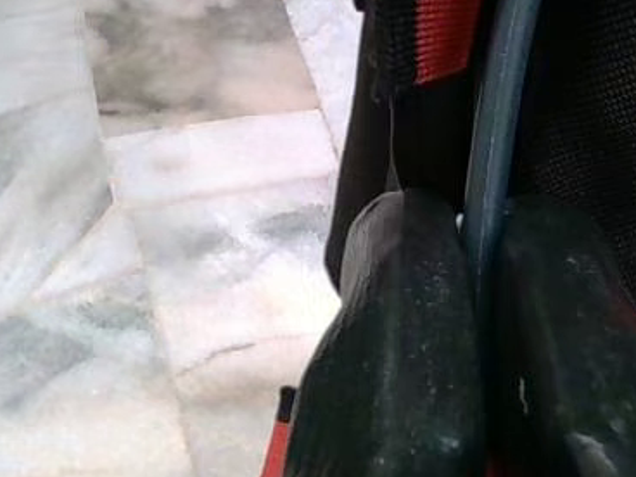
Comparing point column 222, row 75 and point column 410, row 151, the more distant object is point column 222, row 75.
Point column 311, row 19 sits 1.124 metres from the camera.
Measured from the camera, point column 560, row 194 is 0.095 metres away.
